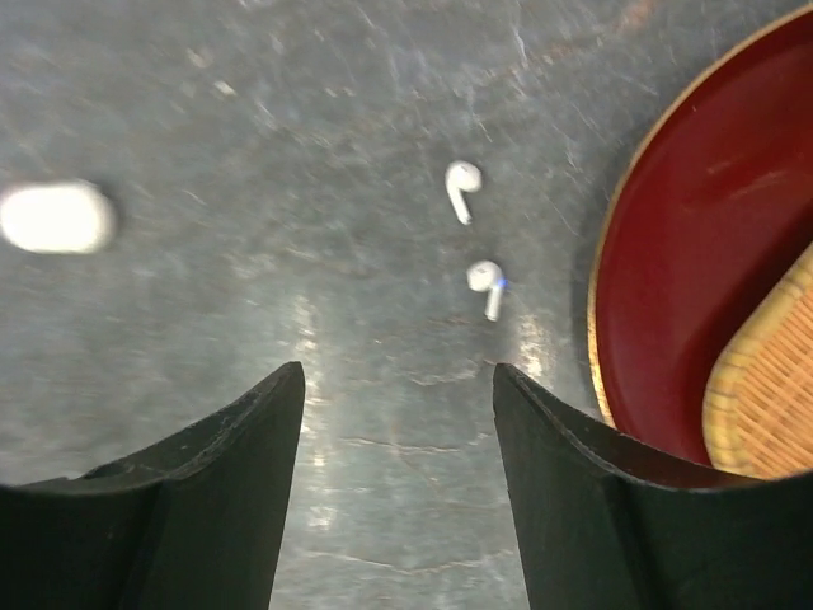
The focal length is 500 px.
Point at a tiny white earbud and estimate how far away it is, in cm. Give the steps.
Position in the image: (464, 178)
Opposite edges: (464, 162), (464, 224)
Size in pixels = 224 - 162 = 62 px
Actual size ≈ 3.3 cm
Depth = focal length * actual size / size in pixels = 500 * 3.3 / 62 = 26.6 cm
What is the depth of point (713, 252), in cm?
25.3
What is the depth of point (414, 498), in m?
0.284
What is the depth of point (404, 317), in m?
0.280
